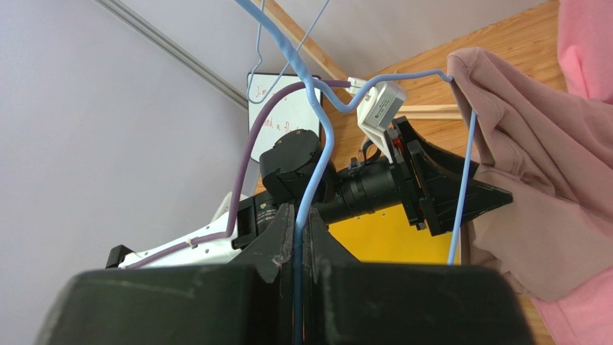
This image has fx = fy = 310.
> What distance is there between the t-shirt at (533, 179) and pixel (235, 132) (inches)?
37.2 in.
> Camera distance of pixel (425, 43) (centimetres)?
78.0 cm.
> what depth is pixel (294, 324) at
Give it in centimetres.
7.4 cm.
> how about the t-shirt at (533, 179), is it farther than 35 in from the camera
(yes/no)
No.
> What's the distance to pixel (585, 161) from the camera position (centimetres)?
34.5 cm.
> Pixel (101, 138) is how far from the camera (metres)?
0.820 m.
